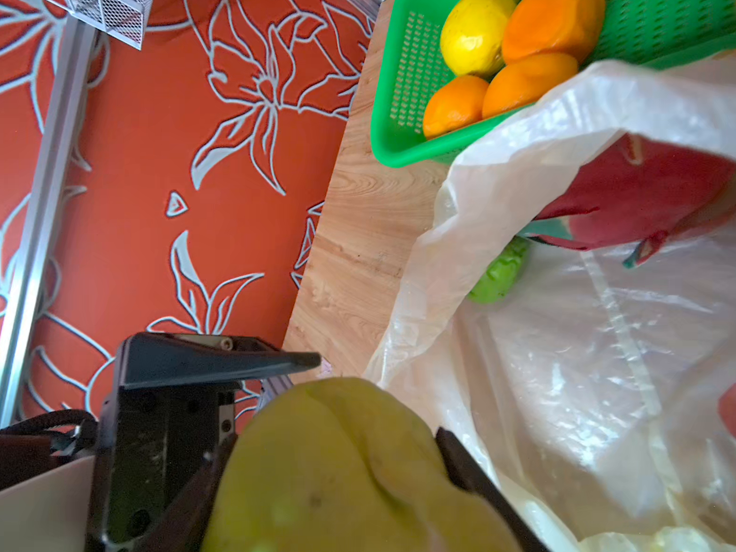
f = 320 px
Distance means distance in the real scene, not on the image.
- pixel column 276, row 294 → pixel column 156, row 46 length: 453 mm
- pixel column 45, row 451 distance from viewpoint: 147 mm
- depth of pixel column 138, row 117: 468 mm
